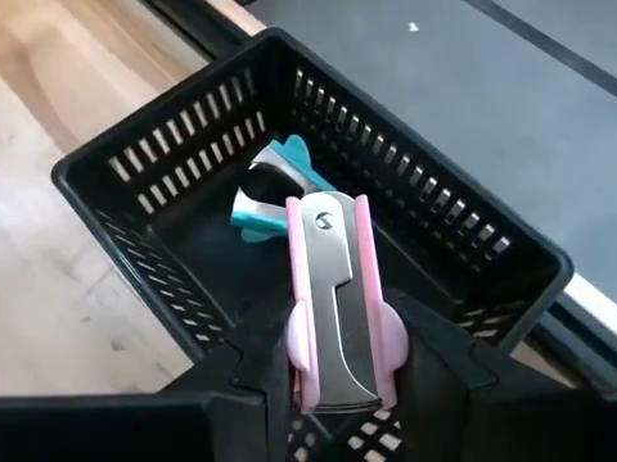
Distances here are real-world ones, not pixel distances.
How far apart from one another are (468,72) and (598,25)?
40.6 cm

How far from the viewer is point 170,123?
6.93 inches

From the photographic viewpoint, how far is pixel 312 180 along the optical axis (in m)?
0.186

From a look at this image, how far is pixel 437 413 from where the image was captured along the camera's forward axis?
70 millimetres

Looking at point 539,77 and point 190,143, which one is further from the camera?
point 539,77

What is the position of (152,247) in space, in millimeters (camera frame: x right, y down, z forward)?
(-68, 7, 180)

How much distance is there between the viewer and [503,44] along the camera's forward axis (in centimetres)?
106.1

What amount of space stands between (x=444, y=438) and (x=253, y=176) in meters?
0.141

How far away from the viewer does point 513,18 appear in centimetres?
109.3

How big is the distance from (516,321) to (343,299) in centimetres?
6.3

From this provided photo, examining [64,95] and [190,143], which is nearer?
[190,143]

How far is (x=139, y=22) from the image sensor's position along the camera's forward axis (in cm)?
25.0

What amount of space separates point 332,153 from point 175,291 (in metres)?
0.093

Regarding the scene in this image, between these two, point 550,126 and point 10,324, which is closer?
point 10,324

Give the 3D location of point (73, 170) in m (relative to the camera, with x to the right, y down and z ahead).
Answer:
(-0.085, -0.022, 0.149)

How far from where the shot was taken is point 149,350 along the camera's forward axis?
174 mm

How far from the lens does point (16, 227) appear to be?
0.195 meters
